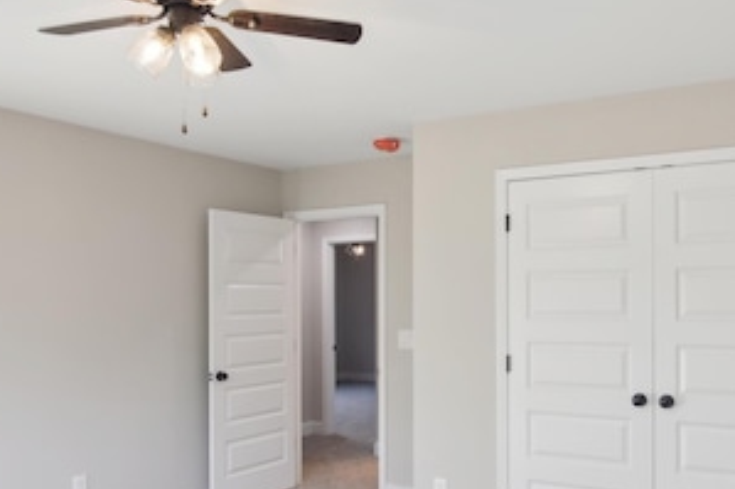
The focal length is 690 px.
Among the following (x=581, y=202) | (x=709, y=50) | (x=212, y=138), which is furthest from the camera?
(x=212, y=138)

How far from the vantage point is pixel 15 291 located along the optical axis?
3.98 metres

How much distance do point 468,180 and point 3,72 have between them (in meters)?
2.32

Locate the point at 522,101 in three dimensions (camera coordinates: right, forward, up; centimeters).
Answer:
(84, 364, 75)

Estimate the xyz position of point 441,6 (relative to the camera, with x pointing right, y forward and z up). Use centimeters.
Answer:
(28, 251, 84)

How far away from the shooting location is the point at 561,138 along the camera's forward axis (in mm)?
3624

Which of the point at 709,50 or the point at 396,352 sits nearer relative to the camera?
the point at 709,50

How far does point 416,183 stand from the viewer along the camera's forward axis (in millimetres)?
4068

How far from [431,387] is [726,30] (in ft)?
7.76

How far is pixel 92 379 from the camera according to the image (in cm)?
430

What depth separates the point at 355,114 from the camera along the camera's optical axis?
13.0ft

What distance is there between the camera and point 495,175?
380cm

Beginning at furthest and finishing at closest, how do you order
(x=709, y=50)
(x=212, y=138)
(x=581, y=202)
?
(x=212, y=138) → (x=581, y=202) → (x=709, y=50)

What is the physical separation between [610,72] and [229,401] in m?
3.35

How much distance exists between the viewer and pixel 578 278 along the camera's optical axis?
3.49 m

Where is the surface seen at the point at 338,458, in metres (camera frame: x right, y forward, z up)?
(-0.25, 6.29, -2.00)

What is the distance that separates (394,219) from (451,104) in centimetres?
148

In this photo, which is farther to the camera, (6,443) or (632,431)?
(6,443)

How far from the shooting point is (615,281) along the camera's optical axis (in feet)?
11.1

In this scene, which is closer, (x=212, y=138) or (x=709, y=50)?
(x=709, y=50)

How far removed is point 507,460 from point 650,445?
79cm

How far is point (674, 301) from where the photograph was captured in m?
3.20

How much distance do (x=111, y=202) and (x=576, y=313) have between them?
9.55ft
